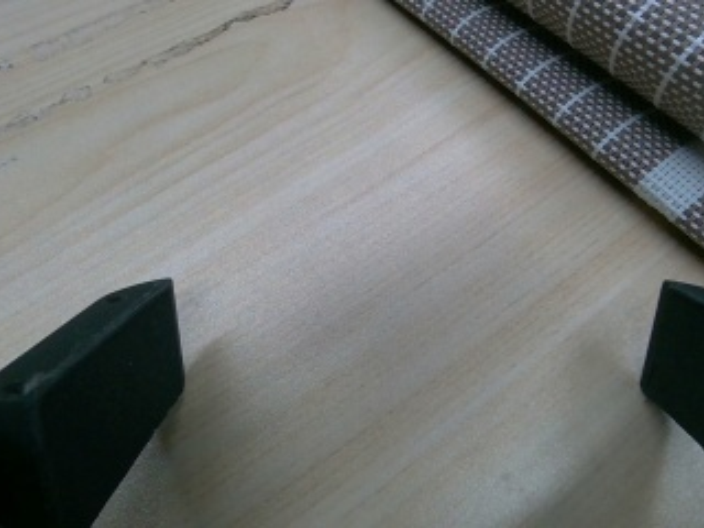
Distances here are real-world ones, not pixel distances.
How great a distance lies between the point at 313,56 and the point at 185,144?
0.04m

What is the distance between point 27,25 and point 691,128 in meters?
0.18

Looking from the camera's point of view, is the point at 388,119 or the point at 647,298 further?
the point at 388,119

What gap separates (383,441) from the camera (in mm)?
91

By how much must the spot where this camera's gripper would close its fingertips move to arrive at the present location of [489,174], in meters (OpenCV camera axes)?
(0.020, -0.030, 0.004)

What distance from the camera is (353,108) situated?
0.13 m

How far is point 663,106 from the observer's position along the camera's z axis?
100 mm

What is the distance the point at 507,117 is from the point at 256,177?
68 millimetres

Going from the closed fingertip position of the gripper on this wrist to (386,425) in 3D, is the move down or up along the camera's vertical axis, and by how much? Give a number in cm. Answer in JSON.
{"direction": "down", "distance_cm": 2.4}

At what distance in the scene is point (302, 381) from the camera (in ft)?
0.32

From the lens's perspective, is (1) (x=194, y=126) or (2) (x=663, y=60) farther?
(1) (x=194, y=126)

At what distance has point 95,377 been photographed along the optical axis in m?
0.06

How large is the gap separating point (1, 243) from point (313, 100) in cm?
8.4

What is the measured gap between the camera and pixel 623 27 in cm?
9.9

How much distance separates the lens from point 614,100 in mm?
111

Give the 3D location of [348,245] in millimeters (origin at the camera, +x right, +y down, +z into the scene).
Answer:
(-1, -4, 111)

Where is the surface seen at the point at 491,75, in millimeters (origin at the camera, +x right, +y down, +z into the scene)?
(39, -53, 132)

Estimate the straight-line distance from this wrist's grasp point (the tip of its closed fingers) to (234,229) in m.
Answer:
0.04

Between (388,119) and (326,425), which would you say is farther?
(388,119)

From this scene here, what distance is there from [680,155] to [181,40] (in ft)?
0.45

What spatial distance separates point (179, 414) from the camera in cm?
9.5

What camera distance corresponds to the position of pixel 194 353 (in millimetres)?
101

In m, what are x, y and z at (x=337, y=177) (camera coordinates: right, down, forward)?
(-0.003, -0.022, 0.119)

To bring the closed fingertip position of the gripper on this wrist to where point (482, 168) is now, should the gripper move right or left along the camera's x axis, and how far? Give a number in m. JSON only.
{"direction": "right", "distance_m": 0.019}

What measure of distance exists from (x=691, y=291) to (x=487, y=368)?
3.9cm
